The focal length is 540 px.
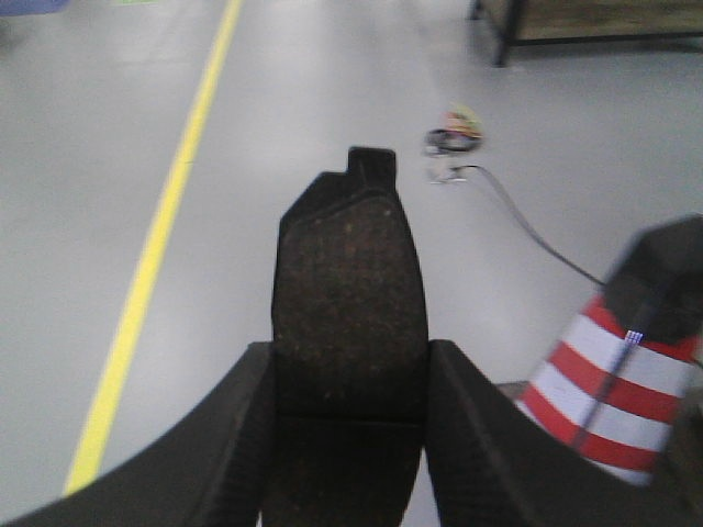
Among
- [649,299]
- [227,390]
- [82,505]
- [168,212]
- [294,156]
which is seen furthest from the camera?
[294,156]

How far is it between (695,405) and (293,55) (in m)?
2.304

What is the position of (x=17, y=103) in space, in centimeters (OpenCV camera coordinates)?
(-149.4, -63.8, 243.4)

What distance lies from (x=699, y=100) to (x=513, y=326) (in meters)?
1.622

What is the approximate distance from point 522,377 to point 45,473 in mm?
1091

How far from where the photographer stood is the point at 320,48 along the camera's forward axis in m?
2.813

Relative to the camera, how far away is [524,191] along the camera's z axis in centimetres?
187.6

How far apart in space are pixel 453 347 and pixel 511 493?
0.052m

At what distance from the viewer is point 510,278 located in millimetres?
1569

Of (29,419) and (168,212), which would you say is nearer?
(29,419)

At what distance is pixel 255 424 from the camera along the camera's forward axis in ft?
0.323

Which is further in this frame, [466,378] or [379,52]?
[379,52]

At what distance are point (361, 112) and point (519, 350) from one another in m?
1.312

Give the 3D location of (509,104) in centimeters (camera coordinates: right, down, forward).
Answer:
(67.9, -60.9, 233.9)

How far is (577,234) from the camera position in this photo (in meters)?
1.708

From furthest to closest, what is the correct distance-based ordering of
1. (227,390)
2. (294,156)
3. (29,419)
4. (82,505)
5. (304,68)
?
(304,68)
(294,156)
(29,419)
(227,390)
(82,505)

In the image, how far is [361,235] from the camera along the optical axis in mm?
126

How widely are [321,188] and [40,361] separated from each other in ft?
4.929

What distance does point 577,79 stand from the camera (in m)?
2.497

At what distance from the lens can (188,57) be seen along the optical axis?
9.069ft

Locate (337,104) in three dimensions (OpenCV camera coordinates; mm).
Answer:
(-59, -621, 2375)

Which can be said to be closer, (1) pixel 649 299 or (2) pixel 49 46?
(1) pixel 649 299

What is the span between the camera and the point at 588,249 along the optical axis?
1652 mm
